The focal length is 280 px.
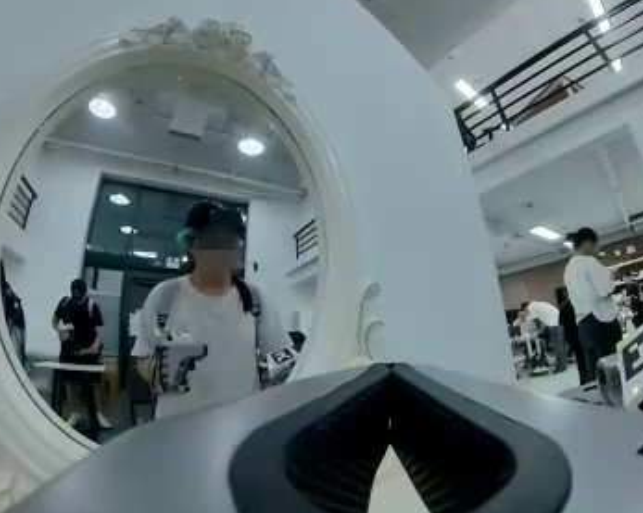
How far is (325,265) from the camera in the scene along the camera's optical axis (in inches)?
16.93

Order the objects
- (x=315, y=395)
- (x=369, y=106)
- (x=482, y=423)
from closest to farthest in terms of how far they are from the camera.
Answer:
(x=482, y=423)
(x=315, y=395)
(x=369, y=106)

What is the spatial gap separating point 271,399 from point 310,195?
0.409 m

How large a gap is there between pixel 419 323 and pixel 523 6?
14.878 feet

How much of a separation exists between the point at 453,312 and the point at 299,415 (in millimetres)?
608

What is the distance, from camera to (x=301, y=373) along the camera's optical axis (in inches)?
14.35

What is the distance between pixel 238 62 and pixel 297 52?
0.507 feet

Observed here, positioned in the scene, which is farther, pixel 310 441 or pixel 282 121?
pixel 282 121

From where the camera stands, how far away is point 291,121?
463mm

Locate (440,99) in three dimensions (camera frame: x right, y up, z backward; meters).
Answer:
(0.464, 0.643, -0.954)

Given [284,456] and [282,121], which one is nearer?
[284,456]

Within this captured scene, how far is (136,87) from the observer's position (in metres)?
0.368

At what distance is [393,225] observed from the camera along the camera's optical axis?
0.547 meters

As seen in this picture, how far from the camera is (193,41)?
380mm

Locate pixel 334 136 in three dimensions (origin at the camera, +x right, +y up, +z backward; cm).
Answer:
(1.9, 23.1, -50.8)

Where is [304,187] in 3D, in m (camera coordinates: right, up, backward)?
(-0.030, 0.116, -0.471)

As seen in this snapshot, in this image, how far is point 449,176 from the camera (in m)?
0.777

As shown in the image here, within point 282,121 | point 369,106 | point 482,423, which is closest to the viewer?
point 482,423

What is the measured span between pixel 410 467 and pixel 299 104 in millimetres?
508

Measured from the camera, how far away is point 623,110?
4.513ft

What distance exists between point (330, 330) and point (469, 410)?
0.342 metres

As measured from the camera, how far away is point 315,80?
51.6 cm

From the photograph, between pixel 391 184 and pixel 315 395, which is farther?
pixel 391 184
